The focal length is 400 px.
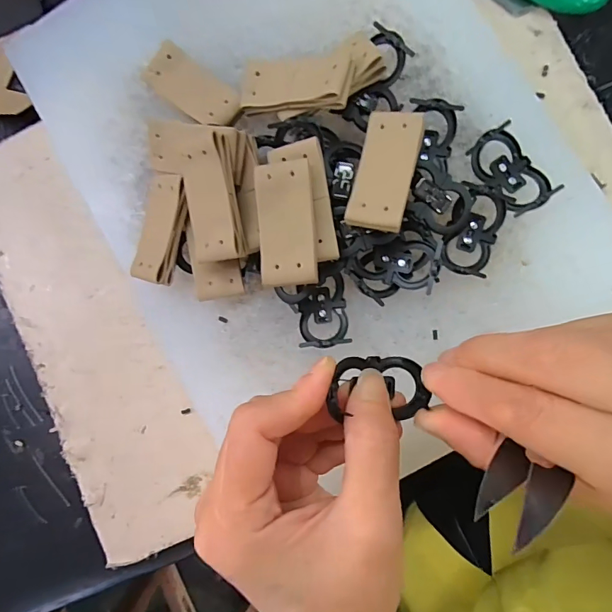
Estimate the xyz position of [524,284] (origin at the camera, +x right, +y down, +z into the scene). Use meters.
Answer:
(0.119, -0.012, 0.221)

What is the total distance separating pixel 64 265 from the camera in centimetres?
28.0

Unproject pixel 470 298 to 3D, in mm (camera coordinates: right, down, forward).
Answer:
(91, -4, 223)

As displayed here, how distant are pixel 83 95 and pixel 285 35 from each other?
133mm

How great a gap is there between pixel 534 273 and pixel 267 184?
15.1cm

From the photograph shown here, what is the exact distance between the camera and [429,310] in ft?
0.741

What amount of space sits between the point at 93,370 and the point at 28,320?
0.198 ft

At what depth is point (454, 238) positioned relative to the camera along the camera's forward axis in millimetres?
224

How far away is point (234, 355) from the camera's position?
0.778 feet

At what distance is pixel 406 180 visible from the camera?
7.96 inches

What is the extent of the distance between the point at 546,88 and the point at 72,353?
1.122 ft

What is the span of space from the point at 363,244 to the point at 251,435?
11.9 centimetres

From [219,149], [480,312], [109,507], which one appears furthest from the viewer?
[109,507]

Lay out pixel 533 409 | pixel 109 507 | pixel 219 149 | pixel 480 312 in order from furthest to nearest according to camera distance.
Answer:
pixel 109 507, pixel 480 312, pixel 219 149, pixel 533 409

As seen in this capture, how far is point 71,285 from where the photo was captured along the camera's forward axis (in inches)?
10.89

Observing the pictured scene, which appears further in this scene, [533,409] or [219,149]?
[219,149]

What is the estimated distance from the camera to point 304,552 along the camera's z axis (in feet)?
0.448

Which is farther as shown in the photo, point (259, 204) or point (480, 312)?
point (480, 312)

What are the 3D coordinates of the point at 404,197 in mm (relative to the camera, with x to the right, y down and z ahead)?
(49, -54, 200)

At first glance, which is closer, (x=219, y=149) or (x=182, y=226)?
(x=219, y=149)

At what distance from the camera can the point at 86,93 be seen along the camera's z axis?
0.257m

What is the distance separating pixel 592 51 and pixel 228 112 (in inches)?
9.53

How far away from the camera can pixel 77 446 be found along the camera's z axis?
0.872ft
